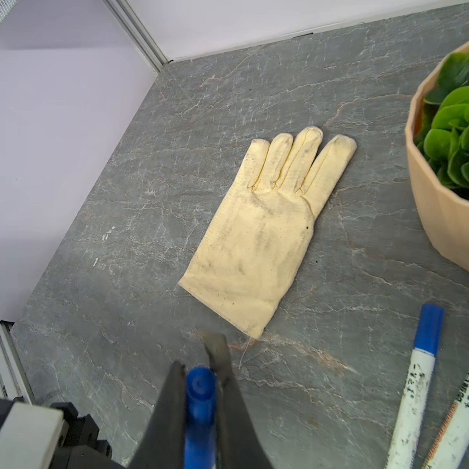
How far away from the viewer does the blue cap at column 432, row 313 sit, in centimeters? I'd say 20.5 cm.
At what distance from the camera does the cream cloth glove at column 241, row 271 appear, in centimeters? It's roughly 31.6 cm from the lens.
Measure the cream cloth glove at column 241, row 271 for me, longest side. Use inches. Somewhere around 9.6 in.
